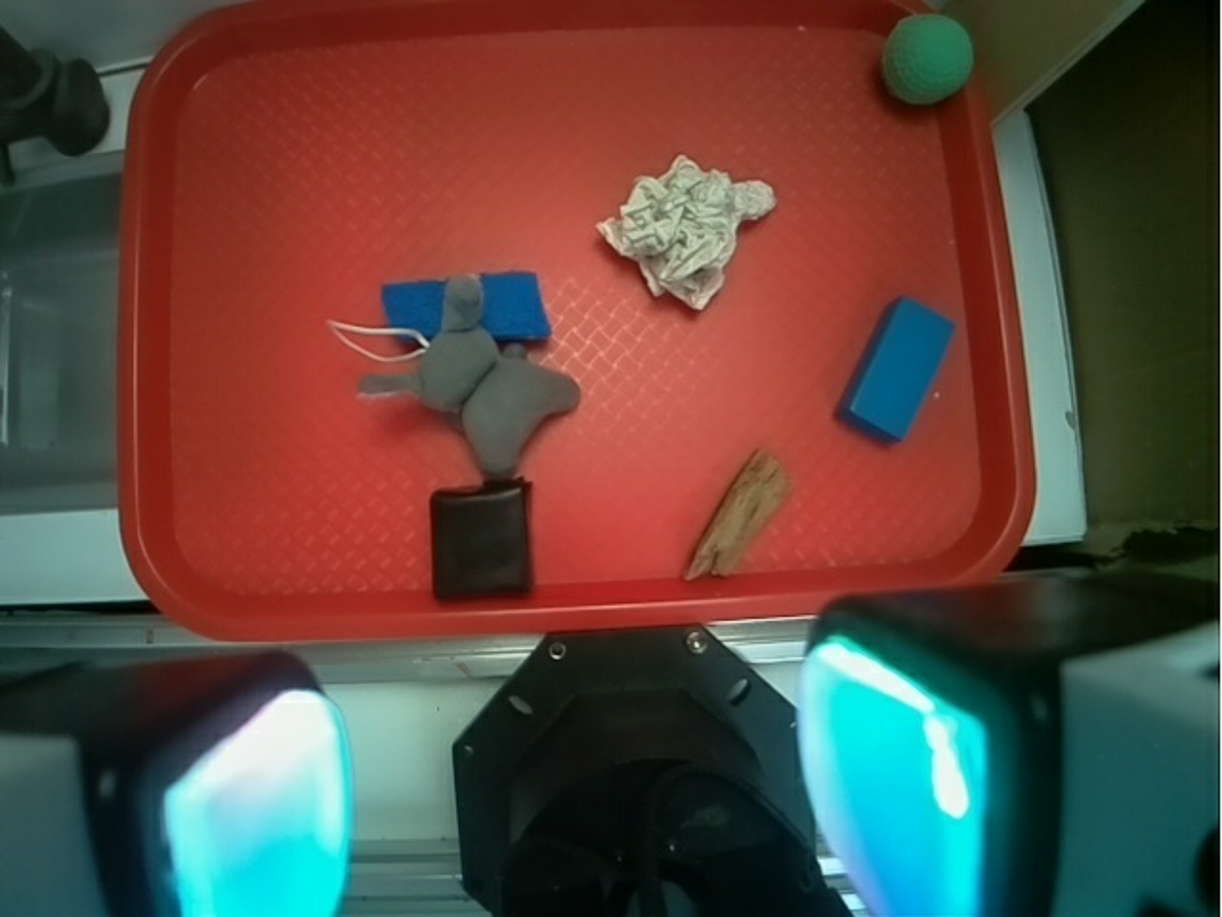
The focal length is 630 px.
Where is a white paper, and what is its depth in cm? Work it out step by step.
Position in the image: (684, 224)
Edge pixels: (645, 277), (716, 170)
Apparent size = sqrt((716 - 645)^2 + (277 - 170)^2) = 128 px
Actual size ≈ 5.6 cm
Depth = focal length * actual size / apparent size = 630 * 5.6 / 128 = 27.6 cm
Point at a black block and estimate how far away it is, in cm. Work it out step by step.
Position in the image: (480, 541)
Edge pixels: (479, 485), (482, 596)
Apparent size = sqrt((482 - 479)^2 + (596 - 485)^2) = 111 px
Actual size ≈ 4.6 cm
Depth = focal length * actual size / apparent size = 630 * 4.6 / 111 = 26.1 cm
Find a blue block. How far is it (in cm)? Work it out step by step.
Position in the image: (896, 367)
Edge pixels: (865, 354), (931, 387)
Apparent size = sqrt((931 - 865)^2 + (387 - 354)^2) = 74 px
Actual size ≈ 3.4 cm
Depth = focal length * actual size / apparent size = 630 * 3.4 / 74 = 28.9 cm
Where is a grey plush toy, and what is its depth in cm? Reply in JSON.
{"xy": [480, 390], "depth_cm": 25.7}
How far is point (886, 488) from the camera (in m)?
0.282
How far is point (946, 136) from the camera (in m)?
0.292
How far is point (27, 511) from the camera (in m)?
0.288
